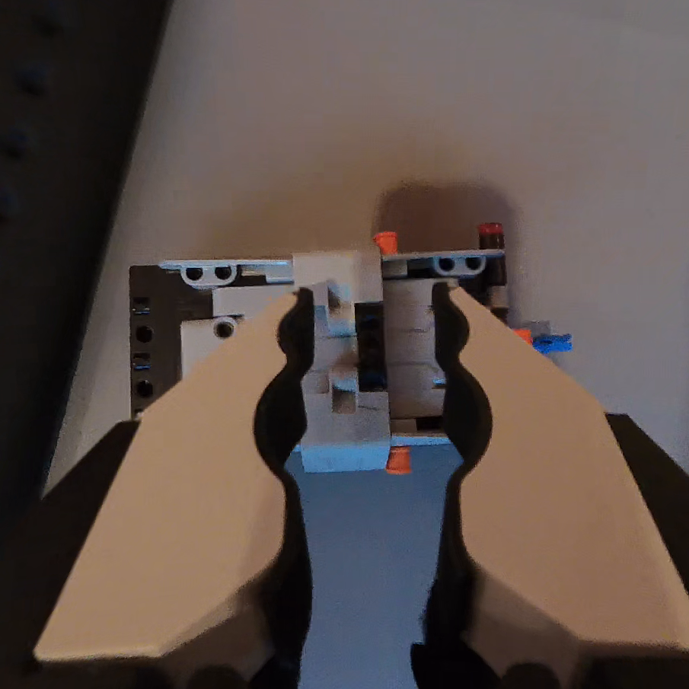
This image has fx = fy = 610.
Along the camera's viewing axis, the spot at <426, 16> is 9 in out.
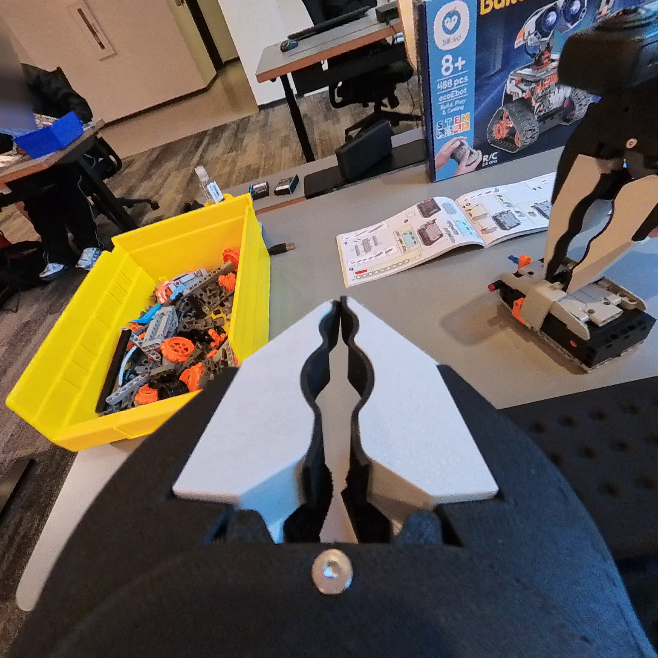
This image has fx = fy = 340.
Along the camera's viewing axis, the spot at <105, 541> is 2 in out.
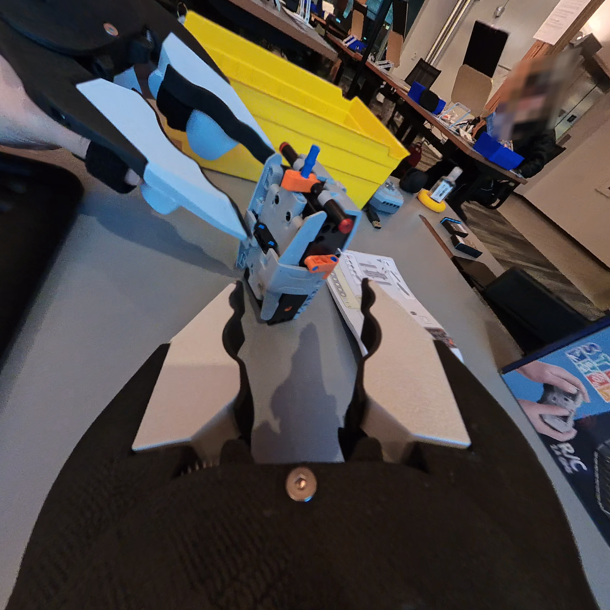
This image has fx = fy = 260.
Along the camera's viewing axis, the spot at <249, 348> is 8 in out.
